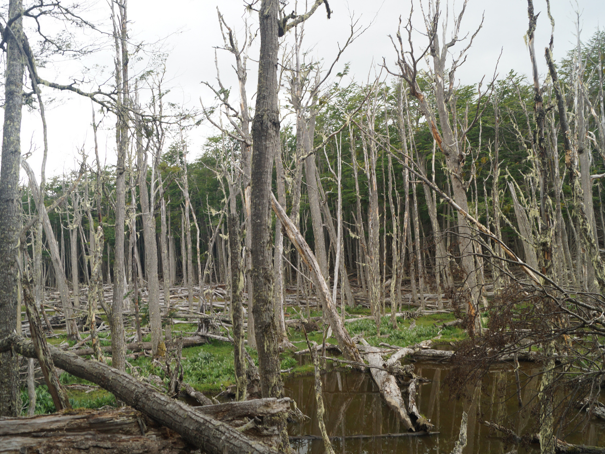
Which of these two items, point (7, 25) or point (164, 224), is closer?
point (7, 25)

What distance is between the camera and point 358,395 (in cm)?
835

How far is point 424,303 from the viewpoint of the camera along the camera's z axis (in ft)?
62.1

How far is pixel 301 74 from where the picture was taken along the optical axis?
10.9 metres

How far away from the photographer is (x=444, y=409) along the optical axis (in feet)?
24.2

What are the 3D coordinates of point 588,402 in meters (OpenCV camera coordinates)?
(2.96, 1.83, 4.21)

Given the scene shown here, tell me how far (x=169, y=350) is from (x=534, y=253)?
13094mm

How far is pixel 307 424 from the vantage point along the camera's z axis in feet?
21.7

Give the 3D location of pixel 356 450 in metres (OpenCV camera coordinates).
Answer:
(0.78, 3.29, 5.70)

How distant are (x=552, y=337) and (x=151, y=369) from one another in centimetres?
853

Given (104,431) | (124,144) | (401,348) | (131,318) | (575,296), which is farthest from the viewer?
(131,318)

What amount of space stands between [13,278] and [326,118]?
60.4ft

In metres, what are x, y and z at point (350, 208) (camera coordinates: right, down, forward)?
(3.42, -1.35, 28.52)

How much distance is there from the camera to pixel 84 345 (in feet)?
36.2

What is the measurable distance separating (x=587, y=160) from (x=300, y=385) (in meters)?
9.86

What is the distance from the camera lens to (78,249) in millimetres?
41659

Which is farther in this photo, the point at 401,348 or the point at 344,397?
the point at 401,348

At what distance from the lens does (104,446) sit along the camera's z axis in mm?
3380

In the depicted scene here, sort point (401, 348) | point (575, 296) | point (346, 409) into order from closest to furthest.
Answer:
point (575, 296) → point (346, 409) → point (401, 348)

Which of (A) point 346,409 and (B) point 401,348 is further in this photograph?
(B) point 401,348

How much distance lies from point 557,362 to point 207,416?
9449 millimetres

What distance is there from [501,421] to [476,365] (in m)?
3.27

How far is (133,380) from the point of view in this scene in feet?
13.2
